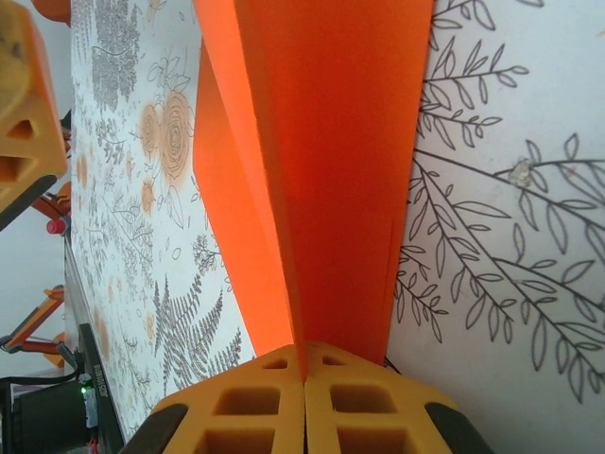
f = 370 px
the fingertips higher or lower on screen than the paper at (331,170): lower
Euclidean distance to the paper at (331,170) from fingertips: 0.05 m
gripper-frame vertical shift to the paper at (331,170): up by 0.05 m
